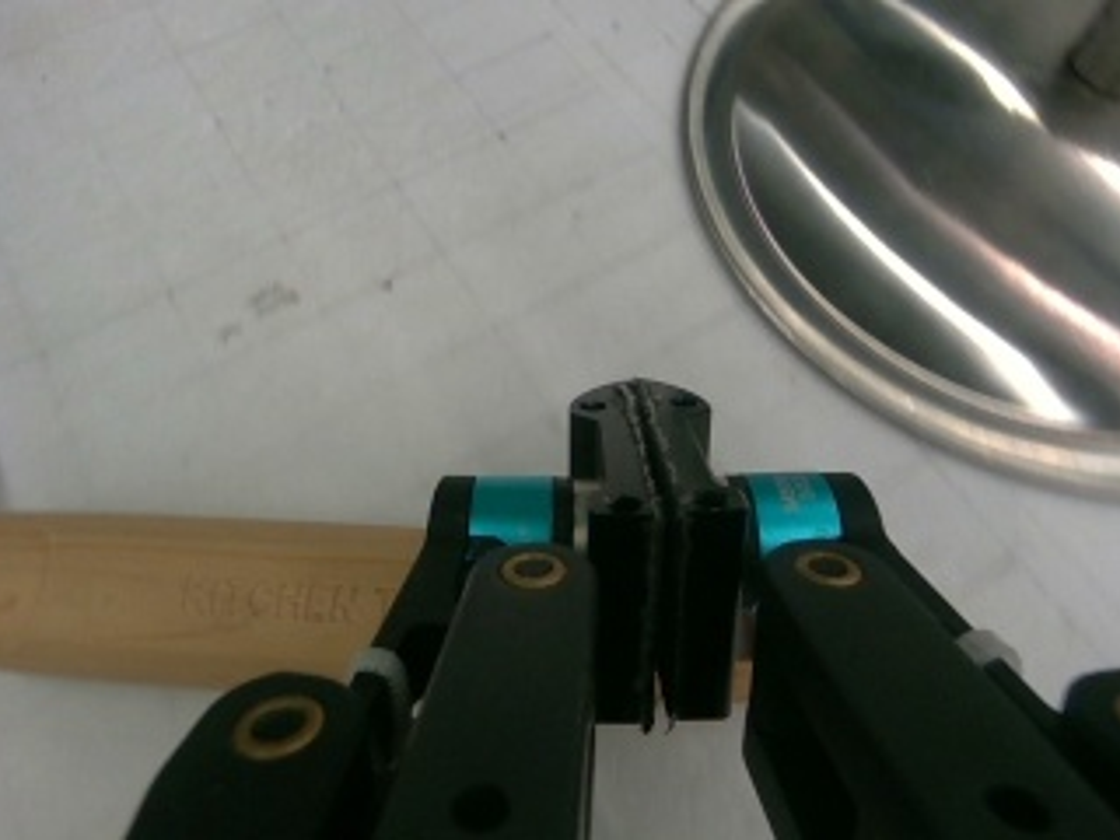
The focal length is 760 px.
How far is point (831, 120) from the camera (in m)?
0.146
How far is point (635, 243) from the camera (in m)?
0.142
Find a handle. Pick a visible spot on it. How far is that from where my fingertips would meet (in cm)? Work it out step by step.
Where the fingertips would meet: pixel (612, 463), depth ~ 11.2 cm
Handle: pixel (194, 603), depth ~ 10.0 cm
Ahead = object depth - fingertip depth = 10.0 - 11.2 = -1.2 cm
Right of the fingertips ~ -5.6 cm
Down from the fingertips ~ 1.8 cm
Distance = sqrt(ahead**2 + right**2 + down**2) = sqrt((-1.2)**2 + (-5.6)**2 + 1.8**2) = 6.0 cm
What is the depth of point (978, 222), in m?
0.134
